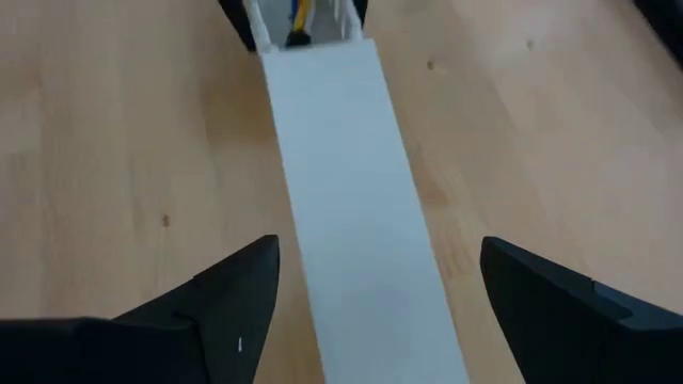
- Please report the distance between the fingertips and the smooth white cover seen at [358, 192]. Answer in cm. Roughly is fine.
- About 3 cm from the smooth white cover seen at [358, 192].
